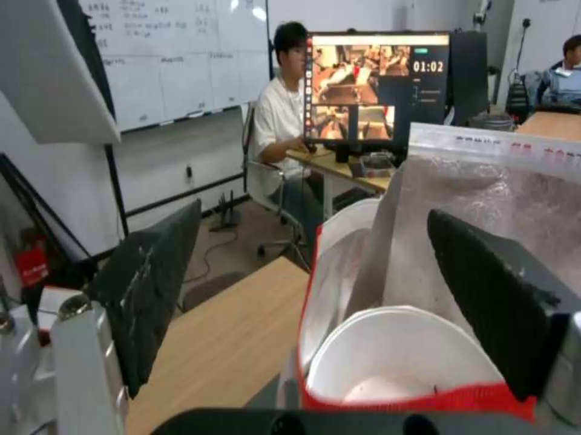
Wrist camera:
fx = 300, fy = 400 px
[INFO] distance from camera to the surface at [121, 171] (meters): 2.6
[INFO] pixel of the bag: [483, 199]
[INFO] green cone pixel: not in the image
